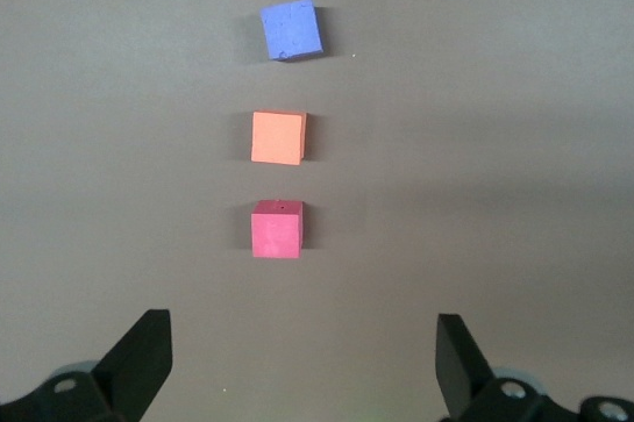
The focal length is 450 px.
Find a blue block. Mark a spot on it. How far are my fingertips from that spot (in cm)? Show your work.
Where the fingertips would meet: at (304, 339), depth ≈ 16.4 cm
Blue block: at (291, 29), depth ≈ 52.0 cm
Ahead = object depth - fingertip depth = 52.0 - 16.4 = 35.6 cm
Right of the fingertips ≈ -3.8 cm
Down from the fingertips ≈ -22.3 cm
Straight-line distance = √(ahead² + right² + down²) = √(35.6² + (-3.8)² + (-22.3)²) = 42.2 cm
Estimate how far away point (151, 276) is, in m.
0.65
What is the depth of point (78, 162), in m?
0.61
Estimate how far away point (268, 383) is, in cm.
68.1
